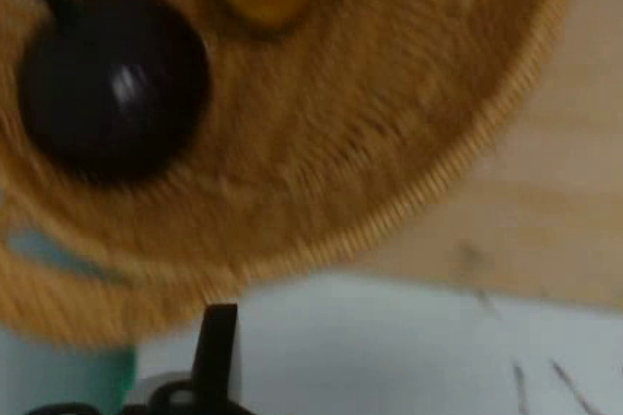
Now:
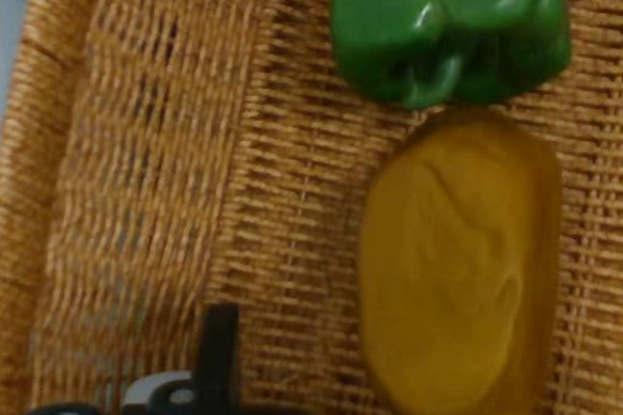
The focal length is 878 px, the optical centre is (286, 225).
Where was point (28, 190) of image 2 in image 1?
out of view
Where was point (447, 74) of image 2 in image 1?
out of view
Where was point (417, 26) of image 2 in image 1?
out of view
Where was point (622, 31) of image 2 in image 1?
out of view
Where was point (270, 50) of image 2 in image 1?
out of view
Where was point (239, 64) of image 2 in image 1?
out of view
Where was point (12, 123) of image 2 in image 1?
out of view
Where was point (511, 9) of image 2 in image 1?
out of view
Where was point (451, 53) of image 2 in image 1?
out of view
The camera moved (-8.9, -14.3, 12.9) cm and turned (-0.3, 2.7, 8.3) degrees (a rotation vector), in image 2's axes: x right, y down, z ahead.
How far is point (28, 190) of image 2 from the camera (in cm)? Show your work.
In image 1: out of view, so can't triangulate
Estimated depth ≈ 25.3 cm
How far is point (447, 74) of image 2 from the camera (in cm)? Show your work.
In image 1: out of view, so can't triangulate
Estimated depth ≈ 24.4 cm
